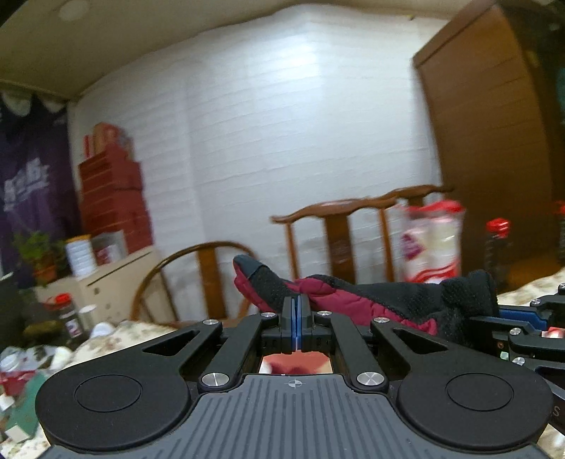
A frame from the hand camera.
- The surface at column 108, row 124 and the surface at column 195, row 305: which one is nearer to the camera?
- the surface at column 108, row 124
- The surface at column 80, row 135 and the surface at column 397, row 368: which one is nearer to the camera?
- the surface at column 397, row 368
- The surface at column 375, row 332 and the surface at column 290, row 32: which one is nearer to the camera?
- the surface at column 375, row 332
- The surface at column 128, row 60: more than 2.4 metres from the lens or not? Answer yes or no.
- no
- What is the distance between the surface at column 375, row 332 and the surface at column 108, row 124, measured point to point? Answer in metres.
- about 1.585 metres
- Any idea how far the surface at column 397, row 368 is from the surface at column 128, row 60? Answer in metres.
- about 2.033 metres
- Now find how far the surface at column 195, row 305 is from the surface at column 80, row 135. Answer in metres.
- about 1.456 metres
